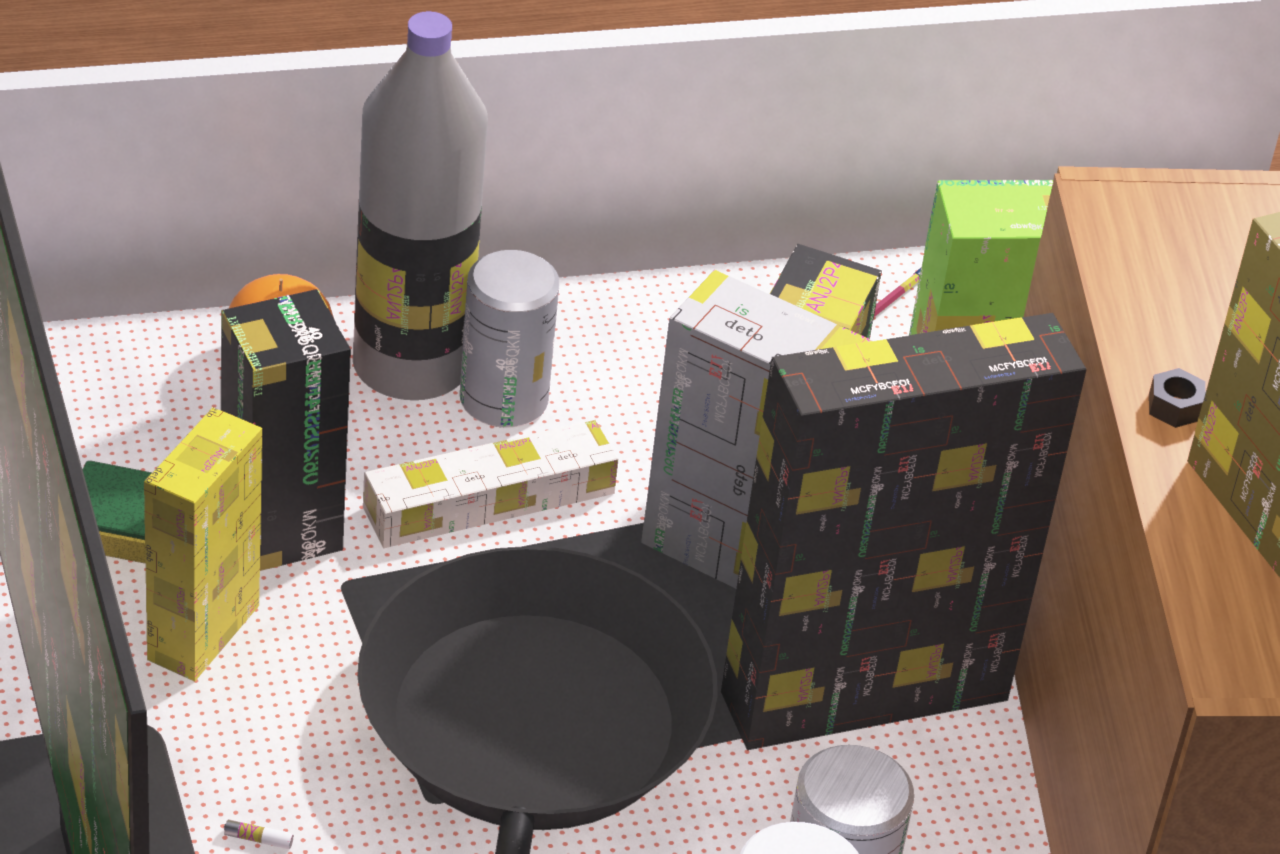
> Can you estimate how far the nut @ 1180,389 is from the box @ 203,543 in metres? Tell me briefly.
Between the box @ 203,543 and the nut @ 1180,389, the distance is 0.64m.
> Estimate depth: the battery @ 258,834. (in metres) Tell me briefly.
Looking through the camera, the battery @ 258,834 is about 2.22m away.
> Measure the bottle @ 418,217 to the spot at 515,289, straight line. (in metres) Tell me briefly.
The spot at 515,289 lies at a distance from the bottle @ 418,217 of about 0.09m.
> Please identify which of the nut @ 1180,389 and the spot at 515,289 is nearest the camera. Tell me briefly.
Of the nut @ 1180,389 and the spot at 515,289, nearest the camera position is the nut @ 1180,389.
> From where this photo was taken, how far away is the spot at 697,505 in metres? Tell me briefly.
The estimated depth of the spot at 697,505 from the camera is 2.40m.
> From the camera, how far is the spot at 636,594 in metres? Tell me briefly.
The spot at 636,594 is at a depth of 2.37m.
